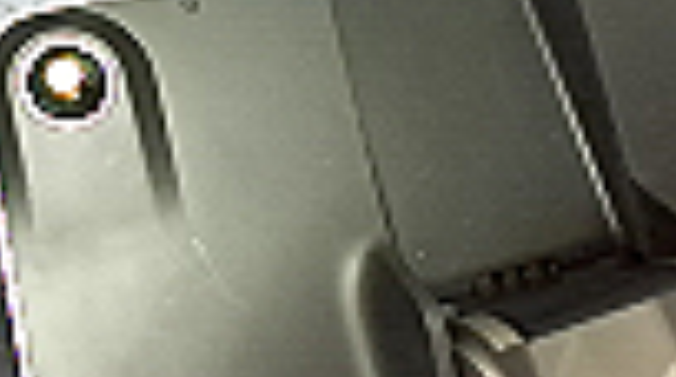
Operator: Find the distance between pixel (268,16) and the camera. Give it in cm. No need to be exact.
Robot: It's about 39 cm away.
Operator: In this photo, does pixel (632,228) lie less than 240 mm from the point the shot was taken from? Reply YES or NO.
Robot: NO
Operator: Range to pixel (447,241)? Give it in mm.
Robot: 438 mm or so.
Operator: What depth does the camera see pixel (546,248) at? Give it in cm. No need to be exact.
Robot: The camera is 46 cm from pixel (546,248).
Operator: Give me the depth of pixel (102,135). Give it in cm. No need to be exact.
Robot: About 35 cm from the camera.
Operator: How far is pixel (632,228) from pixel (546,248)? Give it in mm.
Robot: approx 67 mm
